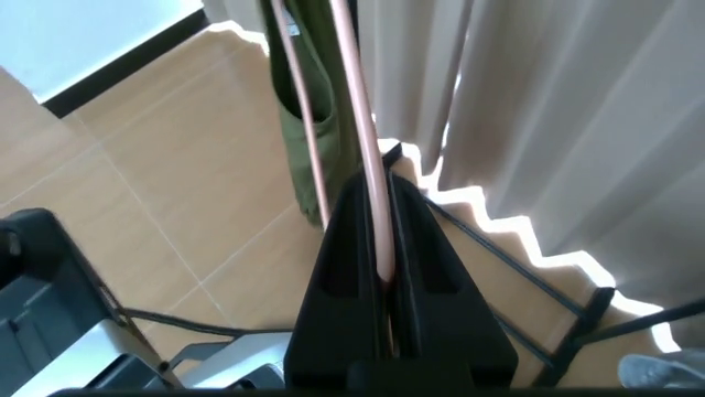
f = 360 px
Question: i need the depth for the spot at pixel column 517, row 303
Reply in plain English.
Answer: I'd estimate 95.0cm.

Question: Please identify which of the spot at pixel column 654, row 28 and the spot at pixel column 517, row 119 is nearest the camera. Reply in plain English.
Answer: The spot at pixel column 654, row 28 is in front.

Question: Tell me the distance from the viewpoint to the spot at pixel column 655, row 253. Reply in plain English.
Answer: Roughly 80.5cm.

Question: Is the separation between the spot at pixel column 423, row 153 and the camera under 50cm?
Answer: Nope.

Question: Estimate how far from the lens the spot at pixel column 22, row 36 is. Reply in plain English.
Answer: Depth: 123.1cm.

